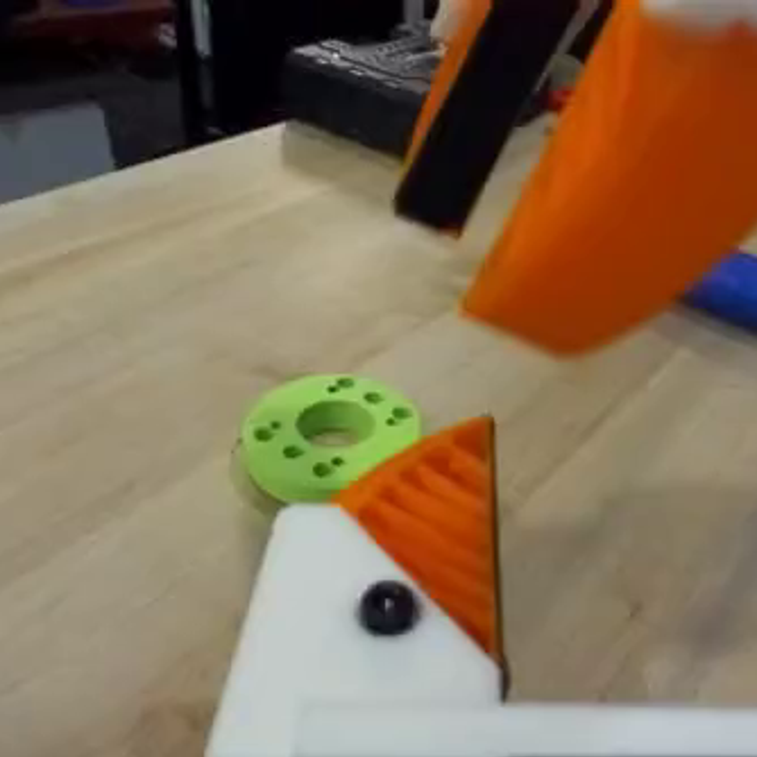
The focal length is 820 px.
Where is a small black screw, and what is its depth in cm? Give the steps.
Pixel: (390, 601)
Edges: (359, 608), (418, 608)
Apparent size = 418 - 359 = 59 px
Real size ~ 1.1 cm
Depth = focal length * real size / apparent size = 820 * 1.1 / 59 = 15.3 cm
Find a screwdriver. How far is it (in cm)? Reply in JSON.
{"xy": [746, 293], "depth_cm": 55.2}
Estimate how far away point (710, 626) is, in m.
0.365
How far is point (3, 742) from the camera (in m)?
0.287
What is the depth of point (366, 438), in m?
0.424
